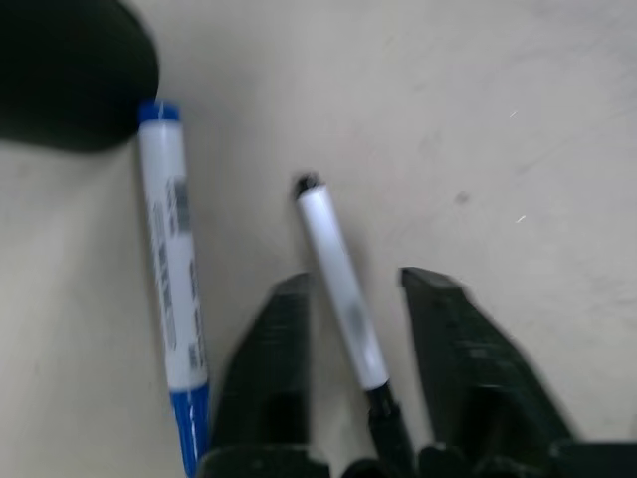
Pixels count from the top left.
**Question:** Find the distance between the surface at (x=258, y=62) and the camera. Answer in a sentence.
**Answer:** In camera coordinates, the surface at (x=258, y=62) has a depth of 0.128 m.

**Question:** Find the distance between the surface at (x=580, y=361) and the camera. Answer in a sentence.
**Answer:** In camera coordinates, the surface at (x=580, y=361) has a depth of 0.126 m.

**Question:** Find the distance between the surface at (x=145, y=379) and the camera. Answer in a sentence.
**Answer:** In camera coordinates, the surface at (x=145, y=379) has a depth of 0.127 m.

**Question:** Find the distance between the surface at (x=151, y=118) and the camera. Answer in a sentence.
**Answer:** In camera coordinates, the surface at (x=151, y=118) has a depth of 0.117 m.

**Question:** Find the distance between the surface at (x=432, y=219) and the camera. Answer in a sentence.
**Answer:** In camera coordinates, the surface at (x=432, y=219) has a depth of 0.126 m.

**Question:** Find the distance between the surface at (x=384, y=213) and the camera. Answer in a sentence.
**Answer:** In camera coordinates, the surface at (x=384, y=213) has a depth of 0.126 m.

